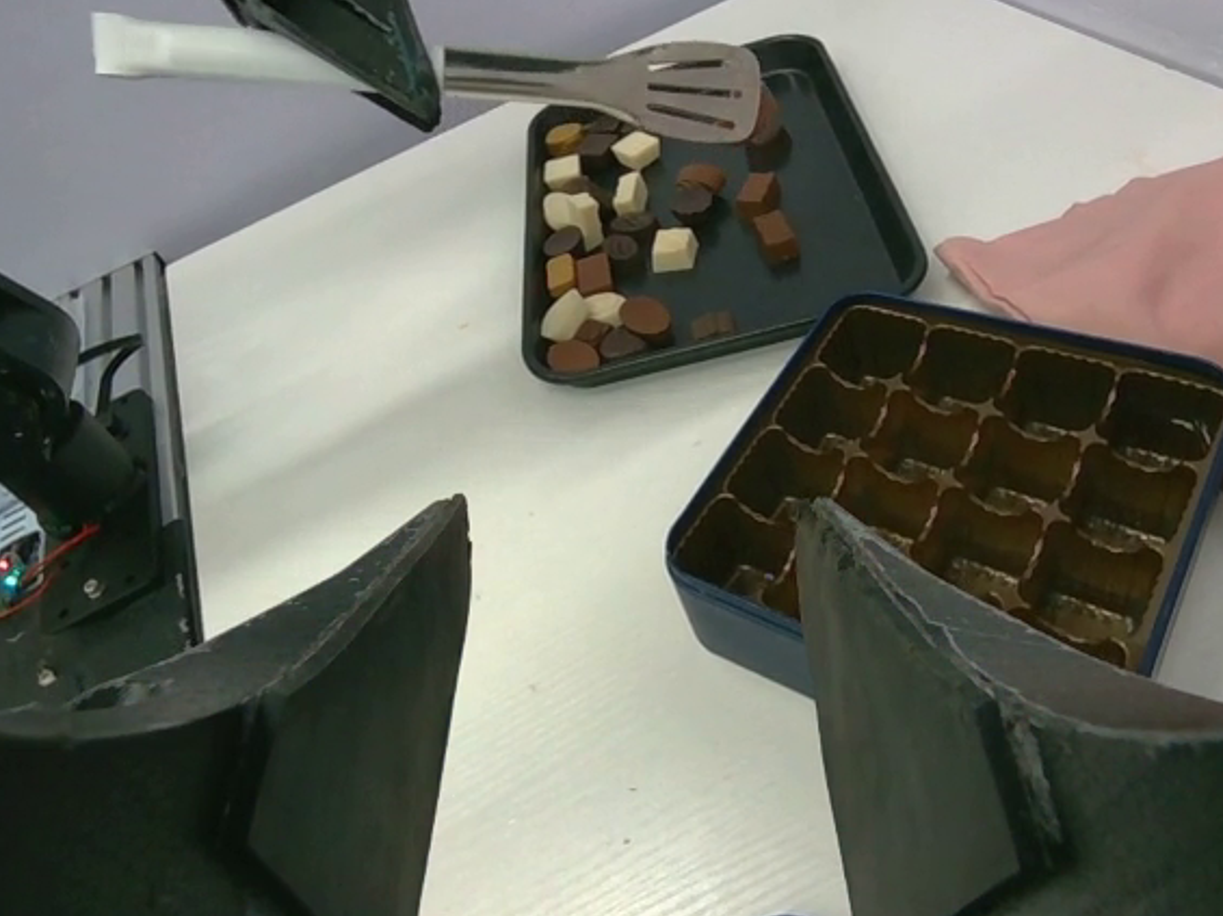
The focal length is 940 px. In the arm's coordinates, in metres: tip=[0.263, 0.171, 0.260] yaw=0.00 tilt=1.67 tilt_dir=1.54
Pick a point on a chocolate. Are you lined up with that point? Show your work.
Chocolate: at (572, 358)
Going straight down, the gripper lands: below the picture
Gap right in the picture ≈ -0.095 m
Gap up in the picture ≈ 0.317 m
Picture right, in the arm's axes = (cos(yaw), sin(yaw)) = (cos(0.00), sin(0.00)) = (1.000, 0.000)
Picture up, in the arm's axes = (-sin(yaw), cos(yaw)) = (0.000, 1.000)
Move = gap right × picture right + gap up × picture up = -0.095 × (1.000, 0.000) + 0.317 × (0.000, 1.000) = (-0.095, 0.317) m
New position = tip + move = (0.263, 0.171) + (-0.095, 0.317) = (0.168, 0.488) m
Length of the move = √((-0.095)² + 0.317²) = 0.331 m
Lined up (within 0.02 m)? 0.331 ≥ 0.02, so no
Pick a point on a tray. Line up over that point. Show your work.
Tray: at (1018, 440)
Going straight down, the gripper lands: below the picture
Gap right in the picture ≈ 0.118 m
Gap up in the picture ≈ 0.179 m
Picture right, in the arm's axes = (cos(yaw), sin(yaw)) = (cos(0.00), sin(0.00)) = (1.000, 0.000)
Picture up, in the arm's axes = (-sin(yaw), cos(yaw)) = (0.000, 1.000)
Move = gap right × picture right + gap up × picture up = 0.118 × (1.000, 0.000) + 0.179 × (0.000, 1.000) = (0.118, 0.179) m
New position = tip + move = (0.263, 0.171) + (0.118, 0.179) = (0.381, 0.350) m
Length of the move = √(0.118² + 0.179²) = 0.214 m
Lined up before the move (within 0.02 m)? 0.214 ≥ 0.02, so no
